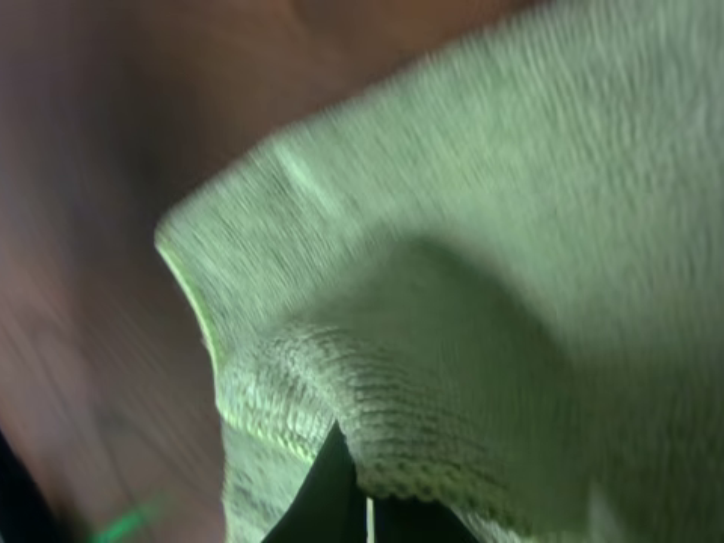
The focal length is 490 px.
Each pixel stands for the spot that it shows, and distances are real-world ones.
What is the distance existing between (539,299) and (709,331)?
2.7 centimetres

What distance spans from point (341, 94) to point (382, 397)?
68mm

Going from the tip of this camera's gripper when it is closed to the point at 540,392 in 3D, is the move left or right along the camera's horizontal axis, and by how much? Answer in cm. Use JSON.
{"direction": "right", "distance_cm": 3.5}

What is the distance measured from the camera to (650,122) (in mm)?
75

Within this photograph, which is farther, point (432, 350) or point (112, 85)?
point (112, 85)

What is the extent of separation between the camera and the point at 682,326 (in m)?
0.079

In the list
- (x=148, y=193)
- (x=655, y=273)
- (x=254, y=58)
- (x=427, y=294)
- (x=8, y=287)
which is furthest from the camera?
(x=8, y=287)

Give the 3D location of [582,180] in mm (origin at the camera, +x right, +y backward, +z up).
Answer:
(38, -83, 16)

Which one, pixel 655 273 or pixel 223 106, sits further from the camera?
pixel 223 106

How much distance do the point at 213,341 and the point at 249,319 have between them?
22 millimetres

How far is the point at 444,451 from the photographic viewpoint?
0.076 m

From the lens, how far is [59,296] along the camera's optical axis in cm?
25.4

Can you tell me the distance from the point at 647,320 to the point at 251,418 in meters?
0.112

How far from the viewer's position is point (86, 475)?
0.948ft

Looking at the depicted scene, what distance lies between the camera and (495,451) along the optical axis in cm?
8.5

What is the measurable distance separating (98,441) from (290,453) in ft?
0.559

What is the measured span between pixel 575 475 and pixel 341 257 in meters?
0.068

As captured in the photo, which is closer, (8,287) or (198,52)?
(198,52)

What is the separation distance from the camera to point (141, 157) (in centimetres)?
17.3

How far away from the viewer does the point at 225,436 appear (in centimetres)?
17.3

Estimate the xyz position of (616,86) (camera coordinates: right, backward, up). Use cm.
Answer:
(4.0, -7.7, 2.9)

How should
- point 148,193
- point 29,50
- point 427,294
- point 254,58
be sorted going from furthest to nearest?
1. point 29,50
2. point 148,193
3. point 254,58
4. point 427,294

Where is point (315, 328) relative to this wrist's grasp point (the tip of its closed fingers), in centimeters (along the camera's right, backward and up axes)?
(-1.0, -1.6, 2.2)

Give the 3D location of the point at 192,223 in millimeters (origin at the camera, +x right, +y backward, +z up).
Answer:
(-56, -159, 16)

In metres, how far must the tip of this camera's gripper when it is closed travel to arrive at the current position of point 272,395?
0.047

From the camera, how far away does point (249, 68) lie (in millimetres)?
129

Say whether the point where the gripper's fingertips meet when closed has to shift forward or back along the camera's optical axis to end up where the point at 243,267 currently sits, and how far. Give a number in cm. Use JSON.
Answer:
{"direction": "forward", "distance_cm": 5.1}
